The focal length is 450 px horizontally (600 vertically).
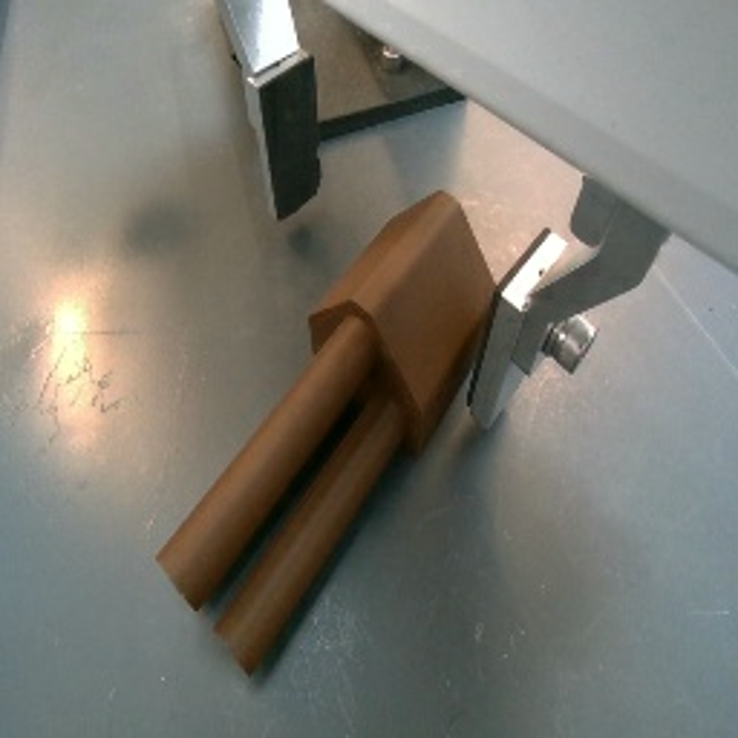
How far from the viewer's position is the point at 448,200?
125mm

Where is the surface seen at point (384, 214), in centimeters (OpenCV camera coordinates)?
(1.0, -4.6, 17.9)

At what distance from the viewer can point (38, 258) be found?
172 millimetres

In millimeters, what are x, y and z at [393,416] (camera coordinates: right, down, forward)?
(9, 10, 120)

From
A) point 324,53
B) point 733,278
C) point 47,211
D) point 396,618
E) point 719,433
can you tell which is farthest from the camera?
point 324,53

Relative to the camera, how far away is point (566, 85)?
0.06 meters

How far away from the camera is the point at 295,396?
4.14 inches

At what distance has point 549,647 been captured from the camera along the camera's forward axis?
109 mm

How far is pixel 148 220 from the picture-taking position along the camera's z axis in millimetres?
180

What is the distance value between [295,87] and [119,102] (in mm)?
120

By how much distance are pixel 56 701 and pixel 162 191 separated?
0.464 feet

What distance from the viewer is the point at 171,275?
0.546 feet

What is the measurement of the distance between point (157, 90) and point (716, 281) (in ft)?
0.82

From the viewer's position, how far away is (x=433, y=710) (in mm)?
103

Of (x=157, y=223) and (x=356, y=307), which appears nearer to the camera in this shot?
(x=356, y=307)

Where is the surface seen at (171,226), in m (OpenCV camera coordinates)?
(-0.075, -0.043, 0.178)

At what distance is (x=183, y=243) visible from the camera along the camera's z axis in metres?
0.17

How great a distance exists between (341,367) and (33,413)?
105mm

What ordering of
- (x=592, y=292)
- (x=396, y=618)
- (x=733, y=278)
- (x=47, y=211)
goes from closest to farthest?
1. (x=592, y=292)
2. (x=396, y=618)
3. (x=733, y=278)
4. (x=47, y=211)

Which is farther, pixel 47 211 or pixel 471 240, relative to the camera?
pixel 47 211

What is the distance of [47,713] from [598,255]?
0.472 feet

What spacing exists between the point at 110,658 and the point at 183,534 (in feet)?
0.13

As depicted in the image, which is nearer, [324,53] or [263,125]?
[263,125]
